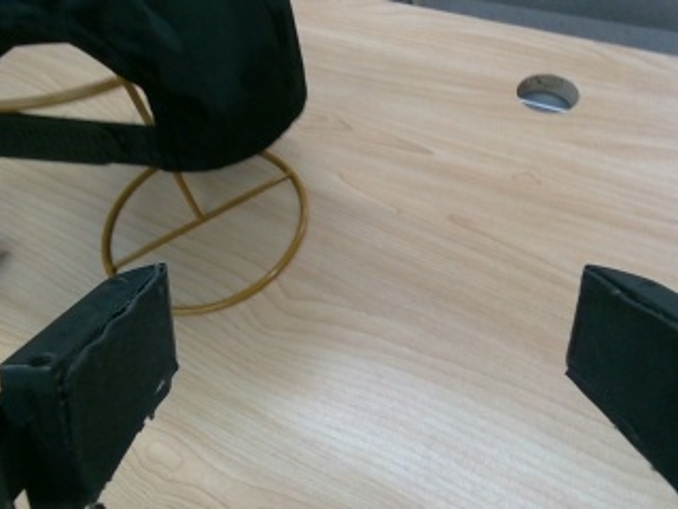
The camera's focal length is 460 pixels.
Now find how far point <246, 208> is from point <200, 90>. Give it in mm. around 193 millimetres
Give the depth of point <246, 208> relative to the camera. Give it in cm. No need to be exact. around 36 centimetres
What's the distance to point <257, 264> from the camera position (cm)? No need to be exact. around 33 centimetres
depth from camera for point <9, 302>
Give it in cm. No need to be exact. around 33 centimetres
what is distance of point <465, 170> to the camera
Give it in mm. around 359 millimetres
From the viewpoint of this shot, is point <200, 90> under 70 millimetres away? no
